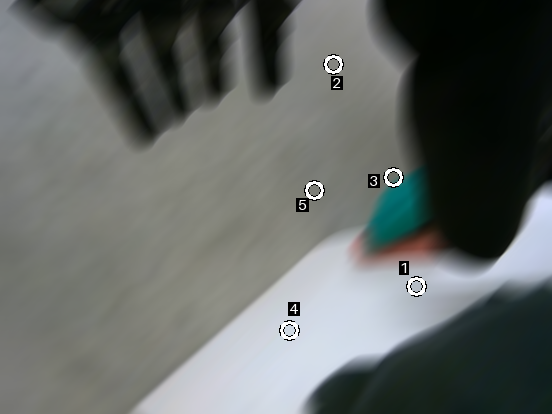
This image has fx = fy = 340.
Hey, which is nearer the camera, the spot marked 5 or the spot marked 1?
the spot marked 1

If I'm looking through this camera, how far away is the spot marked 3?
roughly 1310 millimeters

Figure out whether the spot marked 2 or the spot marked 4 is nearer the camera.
the spot marked 4

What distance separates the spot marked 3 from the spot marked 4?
roughly 940 millimeters

